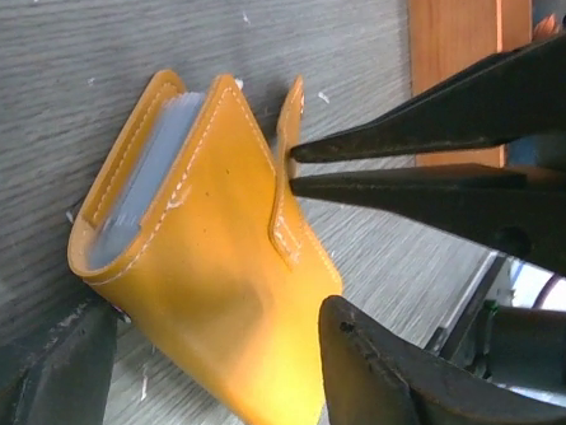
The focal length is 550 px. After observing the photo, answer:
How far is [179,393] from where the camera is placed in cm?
17.1

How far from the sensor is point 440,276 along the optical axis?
38.8cm

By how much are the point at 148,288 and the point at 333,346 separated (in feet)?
0.145

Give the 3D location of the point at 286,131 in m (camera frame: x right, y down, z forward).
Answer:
(0.001, -0.028, 0.192)

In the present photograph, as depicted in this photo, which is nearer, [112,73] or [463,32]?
[112,73]

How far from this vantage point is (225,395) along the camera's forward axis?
0.148m

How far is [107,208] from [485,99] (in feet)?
0.304

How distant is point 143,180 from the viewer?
13.5 centimetres

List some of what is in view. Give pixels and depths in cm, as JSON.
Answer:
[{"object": "card holder", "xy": [192, 237], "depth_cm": 13.2}]

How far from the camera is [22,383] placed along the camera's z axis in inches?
3.18

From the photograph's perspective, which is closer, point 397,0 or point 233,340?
point 233,340

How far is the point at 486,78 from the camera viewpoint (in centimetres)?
13.2

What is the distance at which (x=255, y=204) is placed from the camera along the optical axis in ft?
0.514

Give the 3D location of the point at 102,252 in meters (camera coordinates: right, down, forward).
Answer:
(-0.041, 0.009, 0.121)

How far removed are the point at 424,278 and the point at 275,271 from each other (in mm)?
218

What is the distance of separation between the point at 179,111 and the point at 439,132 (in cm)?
6.8

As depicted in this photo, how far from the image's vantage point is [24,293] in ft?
0.412

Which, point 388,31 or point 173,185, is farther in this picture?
point 388,31
